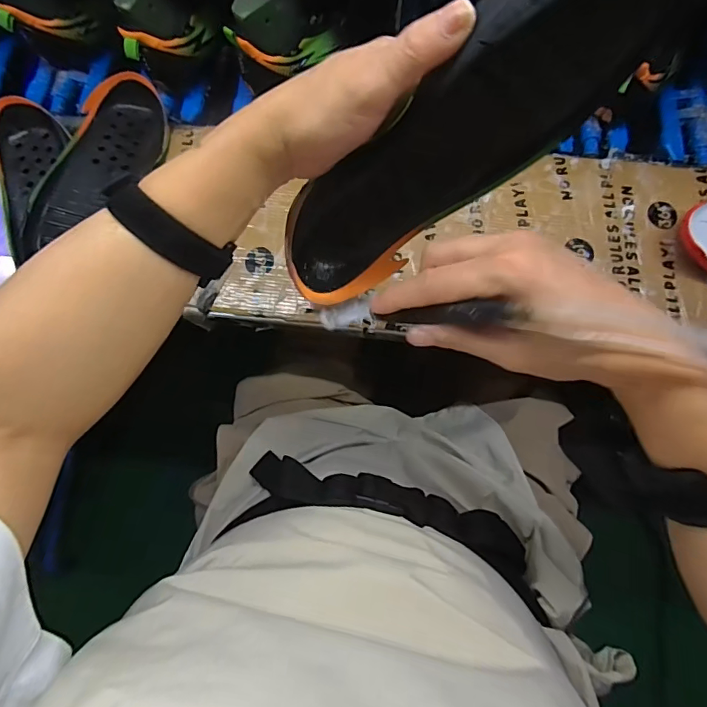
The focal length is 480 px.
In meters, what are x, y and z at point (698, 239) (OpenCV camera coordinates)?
(0.366, -0.124, 0.504)

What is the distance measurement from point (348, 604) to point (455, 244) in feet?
0.701

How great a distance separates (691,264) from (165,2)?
0.642m

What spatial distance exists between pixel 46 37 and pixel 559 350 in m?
0.666

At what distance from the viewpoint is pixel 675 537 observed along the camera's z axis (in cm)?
31.5

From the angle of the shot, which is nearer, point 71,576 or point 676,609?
point 676,609

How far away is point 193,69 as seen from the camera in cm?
62.5

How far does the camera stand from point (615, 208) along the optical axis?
528 mm

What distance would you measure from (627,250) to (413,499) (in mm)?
364

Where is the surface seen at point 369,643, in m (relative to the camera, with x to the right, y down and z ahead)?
(0.008, 0.144, 0.261)

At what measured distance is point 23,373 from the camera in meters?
0.243

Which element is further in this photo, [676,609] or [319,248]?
[676,609]

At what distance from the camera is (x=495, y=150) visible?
289 mm

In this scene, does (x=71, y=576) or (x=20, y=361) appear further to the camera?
(x=71, y=576)

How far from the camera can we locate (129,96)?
1.691 ft

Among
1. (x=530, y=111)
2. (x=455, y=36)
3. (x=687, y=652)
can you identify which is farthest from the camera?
(x=687, y=652)

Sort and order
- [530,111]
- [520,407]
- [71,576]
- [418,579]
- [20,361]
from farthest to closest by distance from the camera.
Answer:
[71,576] > [520,407] > [418,579] > [530,111] > [20,361]

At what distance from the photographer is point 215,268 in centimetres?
30.0

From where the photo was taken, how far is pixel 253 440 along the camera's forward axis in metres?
0.558

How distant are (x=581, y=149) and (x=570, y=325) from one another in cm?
45.4

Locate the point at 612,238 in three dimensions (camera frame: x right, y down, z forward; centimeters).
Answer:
(28.7, -13.1, 52.4)

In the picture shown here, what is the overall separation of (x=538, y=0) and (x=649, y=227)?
1.379ft

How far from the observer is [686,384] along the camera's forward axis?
246mm
